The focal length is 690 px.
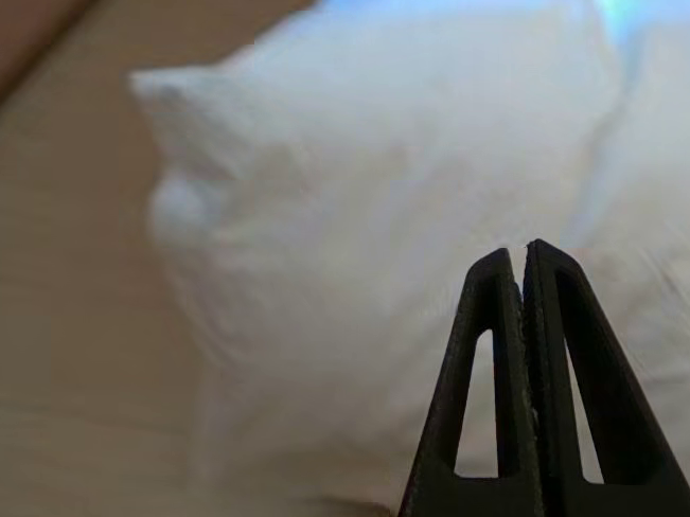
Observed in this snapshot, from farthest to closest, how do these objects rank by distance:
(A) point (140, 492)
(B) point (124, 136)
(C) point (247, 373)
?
1. (B) point (124, 136)
2. (A) point (140, 492)
3. (C) point (247, 373)

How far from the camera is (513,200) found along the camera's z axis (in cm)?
45.6

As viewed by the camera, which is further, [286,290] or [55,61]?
[55,61]

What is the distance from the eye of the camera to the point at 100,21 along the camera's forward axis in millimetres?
1566

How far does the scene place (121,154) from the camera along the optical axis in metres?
1.272

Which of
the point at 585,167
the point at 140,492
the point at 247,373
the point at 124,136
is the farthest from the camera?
the point at 124,136

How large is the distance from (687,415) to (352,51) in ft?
1.159

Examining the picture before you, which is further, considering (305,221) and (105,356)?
(105,356)

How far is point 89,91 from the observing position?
1389mm

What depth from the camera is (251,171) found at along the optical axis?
0.471 meters

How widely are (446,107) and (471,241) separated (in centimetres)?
9.0

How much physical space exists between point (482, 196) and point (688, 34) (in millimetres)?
226

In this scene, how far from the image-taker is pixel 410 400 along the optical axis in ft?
1.664

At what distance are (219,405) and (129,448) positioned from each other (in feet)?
1.110

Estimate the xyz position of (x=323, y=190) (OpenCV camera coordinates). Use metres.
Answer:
(-0.012, -0.044, 0.467)

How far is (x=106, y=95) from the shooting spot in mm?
1385

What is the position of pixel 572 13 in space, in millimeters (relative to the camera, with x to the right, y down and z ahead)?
(173, -186, 512)

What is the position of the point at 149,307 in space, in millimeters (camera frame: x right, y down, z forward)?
(-272, 73, 1041)

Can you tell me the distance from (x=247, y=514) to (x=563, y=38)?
0.638 m

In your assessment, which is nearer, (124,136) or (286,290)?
(286,290)

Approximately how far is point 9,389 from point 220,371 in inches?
19.07

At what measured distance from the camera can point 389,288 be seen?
18.75 inches

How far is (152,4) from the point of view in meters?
1.649
